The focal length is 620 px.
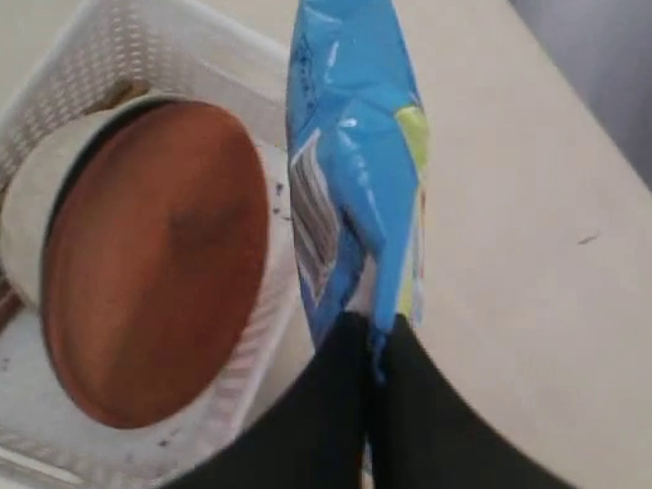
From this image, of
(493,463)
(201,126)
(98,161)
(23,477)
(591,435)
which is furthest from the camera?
(591,435)

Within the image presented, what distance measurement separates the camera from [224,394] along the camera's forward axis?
1.142 feet

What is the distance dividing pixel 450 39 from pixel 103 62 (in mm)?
241

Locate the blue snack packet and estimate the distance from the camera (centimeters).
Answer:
[356, 152], 10.7 centimeters

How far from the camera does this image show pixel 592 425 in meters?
0.402

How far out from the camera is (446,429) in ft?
0.254

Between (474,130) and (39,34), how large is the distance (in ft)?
0.928

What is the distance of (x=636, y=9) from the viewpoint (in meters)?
0.653

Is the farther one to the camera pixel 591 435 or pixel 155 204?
pixel 591 435

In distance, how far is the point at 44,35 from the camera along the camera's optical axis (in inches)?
14.51

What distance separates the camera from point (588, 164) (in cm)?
44.8

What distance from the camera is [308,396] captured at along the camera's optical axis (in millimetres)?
86

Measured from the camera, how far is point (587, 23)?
0.689m

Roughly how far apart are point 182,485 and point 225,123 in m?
0.245

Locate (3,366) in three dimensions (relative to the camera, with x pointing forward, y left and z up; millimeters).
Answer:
(325, 161, -60)

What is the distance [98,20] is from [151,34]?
0.111 ft

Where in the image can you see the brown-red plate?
(156, 267)

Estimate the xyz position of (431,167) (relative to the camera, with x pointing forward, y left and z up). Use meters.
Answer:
(0.413, -0.071, 0.052)

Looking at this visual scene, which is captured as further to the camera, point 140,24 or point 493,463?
point 140,24
